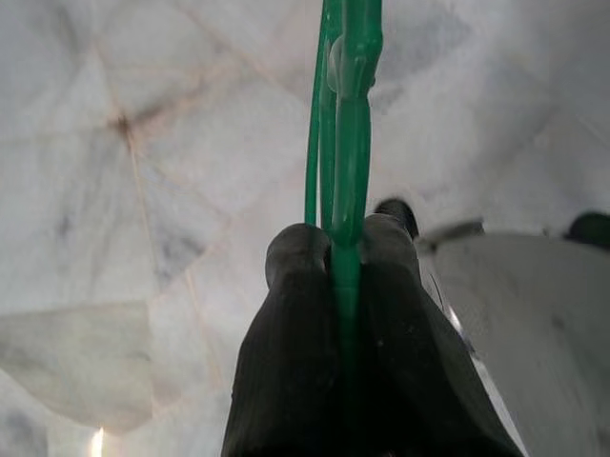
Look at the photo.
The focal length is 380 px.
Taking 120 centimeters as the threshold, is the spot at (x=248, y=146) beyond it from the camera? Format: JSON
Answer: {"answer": false}
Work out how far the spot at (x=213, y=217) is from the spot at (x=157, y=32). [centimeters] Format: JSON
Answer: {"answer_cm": 32}
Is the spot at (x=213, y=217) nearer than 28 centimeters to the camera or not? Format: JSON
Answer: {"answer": false}
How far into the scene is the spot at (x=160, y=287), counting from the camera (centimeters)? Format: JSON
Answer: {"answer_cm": 66}
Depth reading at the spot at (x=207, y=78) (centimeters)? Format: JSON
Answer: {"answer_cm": 62}
